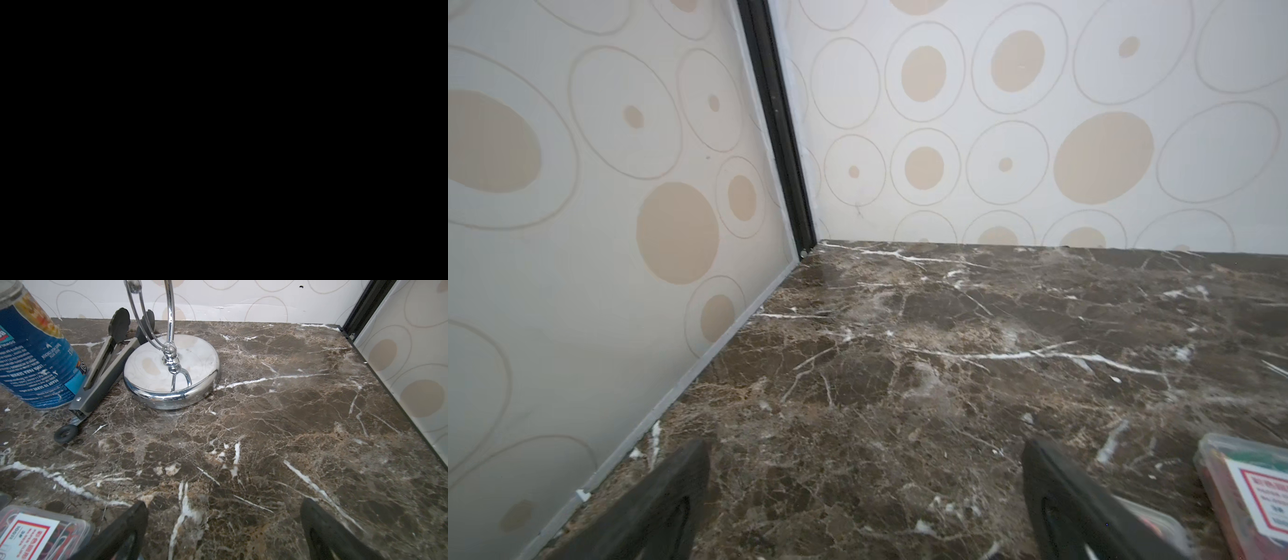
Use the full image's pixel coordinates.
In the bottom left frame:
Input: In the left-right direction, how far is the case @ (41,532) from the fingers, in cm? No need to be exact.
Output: 14 centimeters to the left or so.
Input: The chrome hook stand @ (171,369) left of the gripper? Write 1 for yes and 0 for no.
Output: 1
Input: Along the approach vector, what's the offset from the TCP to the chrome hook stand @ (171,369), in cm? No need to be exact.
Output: Approx. 17 centimeters.
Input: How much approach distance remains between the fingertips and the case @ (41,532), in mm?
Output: Approx. 6 millimeters.
